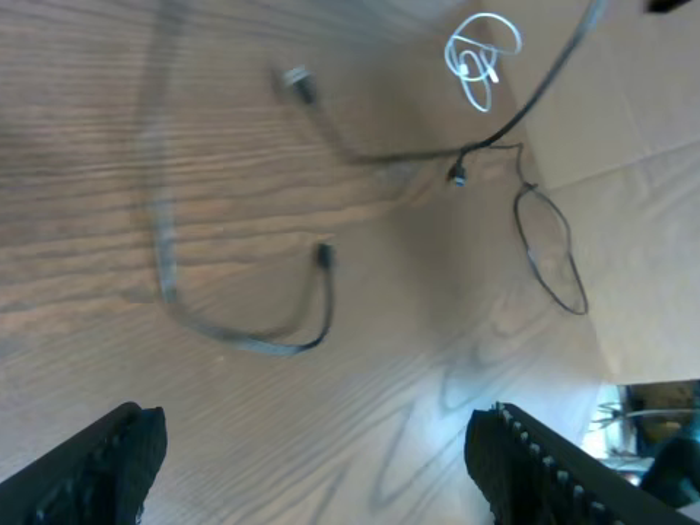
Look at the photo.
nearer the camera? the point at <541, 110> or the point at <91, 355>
point at <91, 355>
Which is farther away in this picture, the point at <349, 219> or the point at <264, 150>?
point at <349, 219>
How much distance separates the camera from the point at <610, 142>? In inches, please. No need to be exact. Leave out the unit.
34
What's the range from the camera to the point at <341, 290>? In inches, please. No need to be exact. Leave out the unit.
17
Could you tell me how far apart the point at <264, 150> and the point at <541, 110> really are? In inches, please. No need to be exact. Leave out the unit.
27
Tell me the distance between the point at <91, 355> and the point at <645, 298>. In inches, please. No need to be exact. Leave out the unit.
37
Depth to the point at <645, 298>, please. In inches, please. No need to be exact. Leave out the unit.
36
